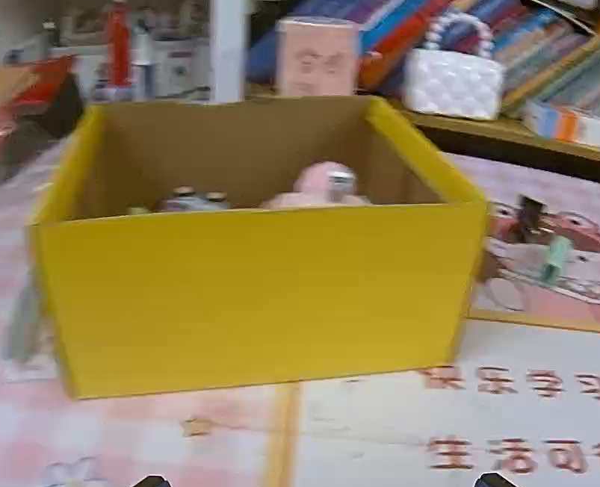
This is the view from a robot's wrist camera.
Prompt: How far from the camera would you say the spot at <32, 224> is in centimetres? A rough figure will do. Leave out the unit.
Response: 25

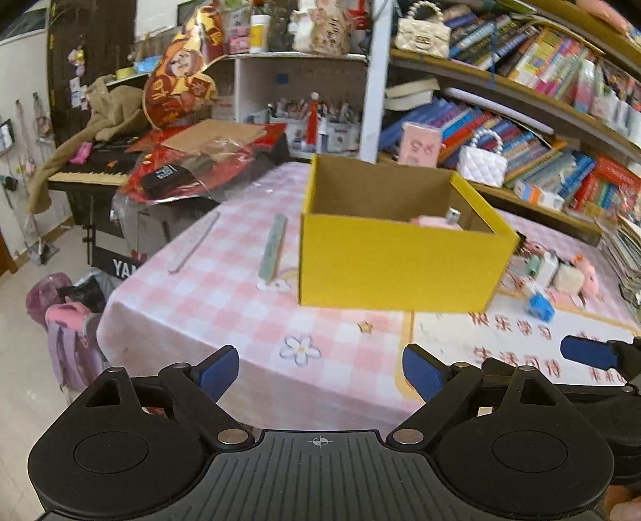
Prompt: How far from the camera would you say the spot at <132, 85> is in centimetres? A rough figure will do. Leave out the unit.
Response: 83

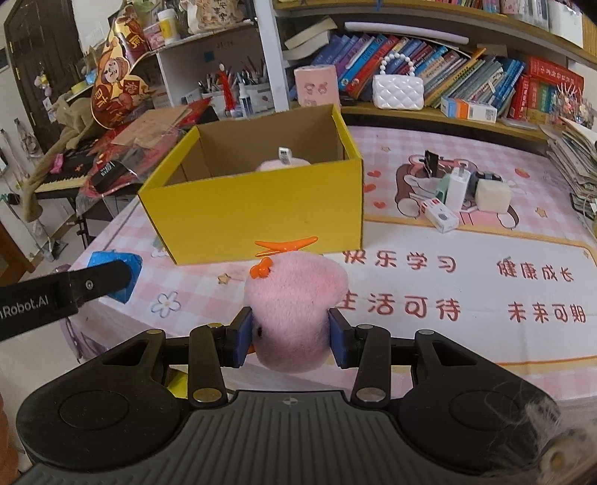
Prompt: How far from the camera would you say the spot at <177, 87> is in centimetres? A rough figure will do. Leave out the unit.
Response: 79

